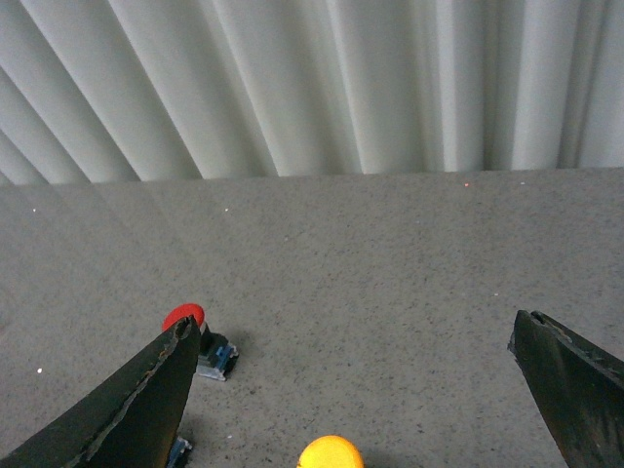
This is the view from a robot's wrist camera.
### According to the camera on the gripper, do we move up or down to point at the yellow cap at (330, 450)?
down

### what depth is the yellow cap at (330, 450) at
Measure in inches.
8.7 inches

